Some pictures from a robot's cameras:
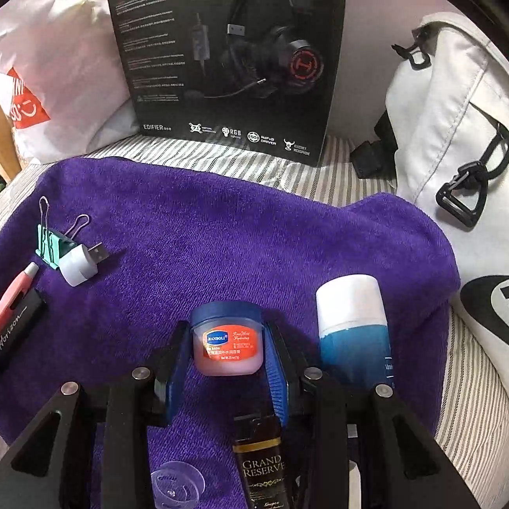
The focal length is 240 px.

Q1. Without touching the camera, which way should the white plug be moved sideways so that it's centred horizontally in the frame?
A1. right

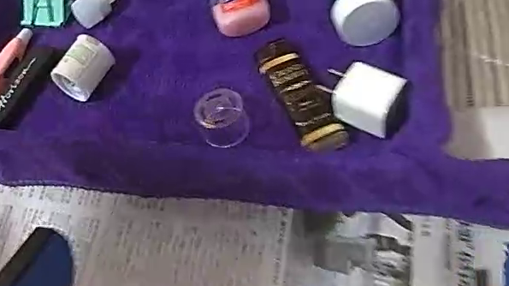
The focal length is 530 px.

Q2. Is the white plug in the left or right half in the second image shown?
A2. right

